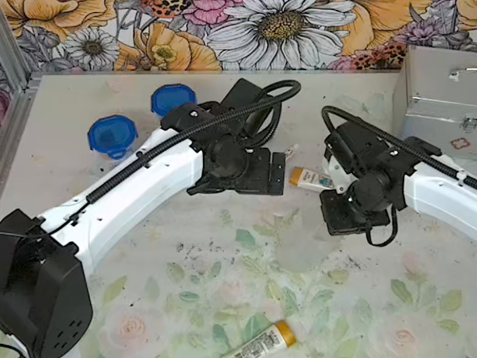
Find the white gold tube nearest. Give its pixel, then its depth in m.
(280, 336), 0.826 m
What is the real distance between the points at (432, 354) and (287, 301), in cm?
24.8
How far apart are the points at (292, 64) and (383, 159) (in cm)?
66.1
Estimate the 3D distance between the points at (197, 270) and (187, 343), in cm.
12.5
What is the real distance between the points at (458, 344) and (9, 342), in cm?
69.9
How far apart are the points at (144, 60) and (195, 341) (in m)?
0.675
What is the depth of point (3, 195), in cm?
103.3
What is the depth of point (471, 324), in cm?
86.2
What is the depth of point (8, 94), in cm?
123.7
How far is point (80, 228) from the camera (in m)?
0.479
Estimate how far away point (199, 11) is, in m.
1.144
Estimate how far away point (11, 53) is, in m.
1.202
